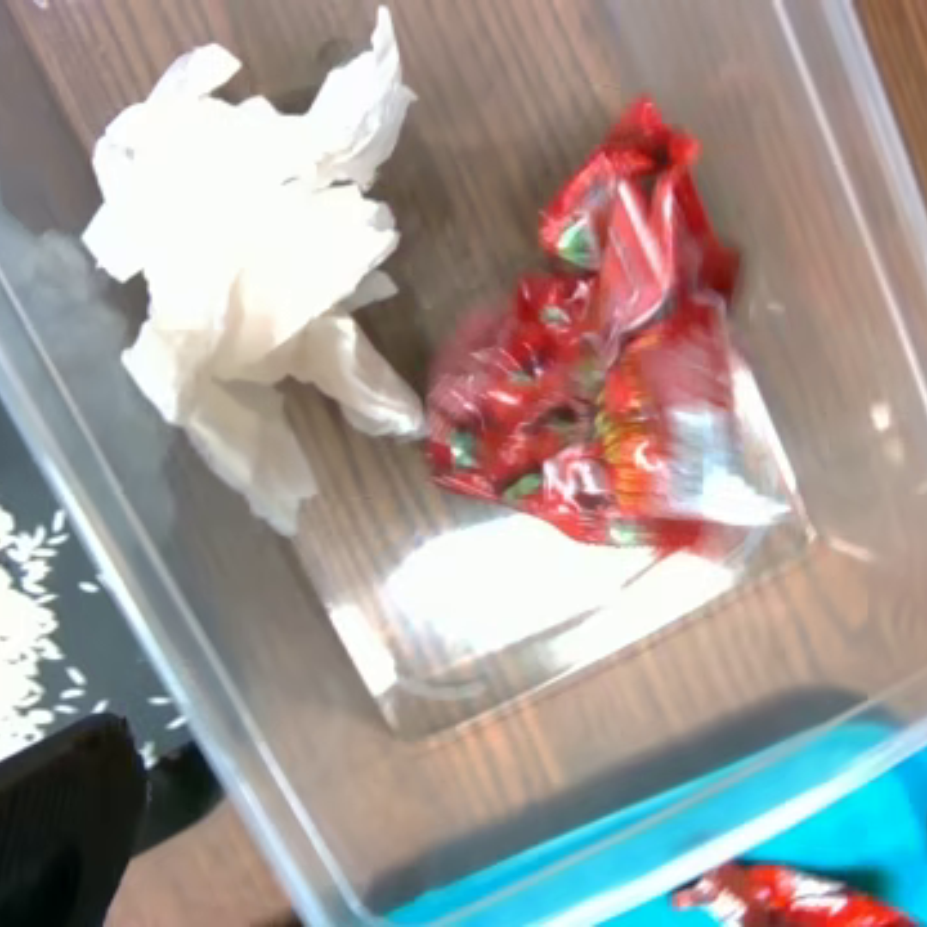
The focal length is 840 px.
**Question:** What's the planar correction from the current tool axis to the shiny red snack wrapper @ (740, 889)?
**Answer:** right by 70 millimetres, down by 189 millimetres

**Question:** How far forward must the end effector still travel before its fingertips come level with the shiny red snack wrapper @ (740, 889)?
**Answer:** 126 millimetres

